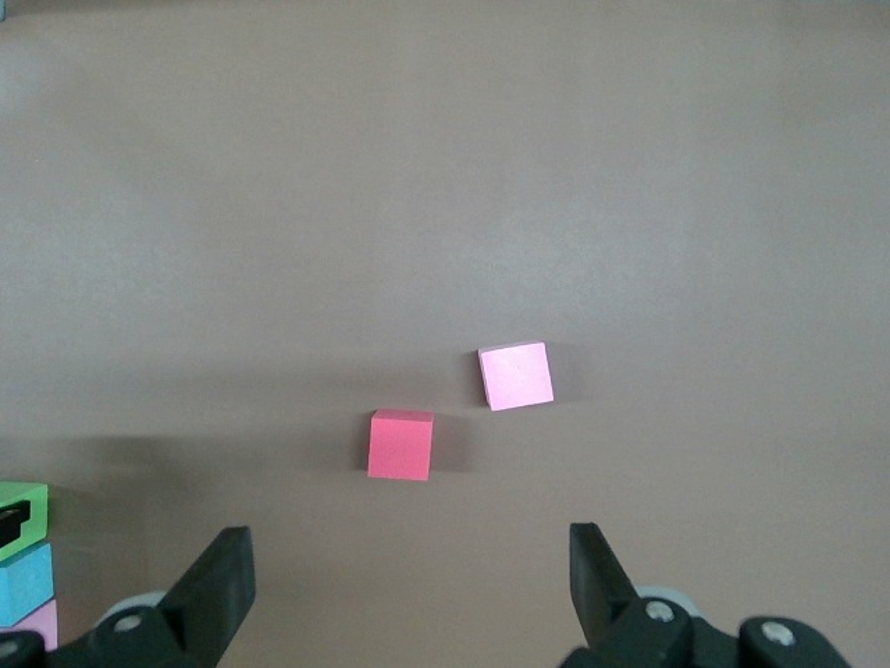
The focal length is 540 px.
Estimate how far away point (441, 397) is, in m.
0.589
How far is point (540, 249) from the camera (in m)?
0.581
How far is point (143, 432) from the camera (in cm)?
59.6
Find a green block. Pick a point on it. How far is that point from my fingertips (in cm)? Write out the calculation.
Where the fingertips would meet: pixel (412, 532), depth ≈ 16.4 cm
Green block: pixel (22, 500), depth ≈ 56.4 cm
Ahead = object depth - fingertip depth = 56.4 - 16.4 = 40.0 cm
Right of the fingertips ≈ -43.9 cm
Down from the fingertips ≈ 11.4 cm
Total distance = √(ahead² + right² + down²) = √(40.0² + (-43.9)² + 11.4²) = 60.5 cm
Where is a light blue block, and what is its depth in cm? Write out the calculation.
Location: (25, 574)
Opposite edges: (27, 549), (27, 614)
Span in pixels = 614 - 549 = 65 px
Real span ≈ 6.9 cm
Depth = focal length × real span / span in pixels = 540 × 6.9 / 65 = 57.3 cm
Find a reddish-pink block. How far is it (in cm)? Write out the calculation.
Location: (399, 432)
Opposite edges: (371, 442), (430, 446)
Span in pixels = √((430 - 371)² + (446 - 442)²) = 59 px
Real span ≈ 5.9 cm
Depth = focal length × real span / span in pixels = 540 × 5.9 / 59 = 54.0 cm
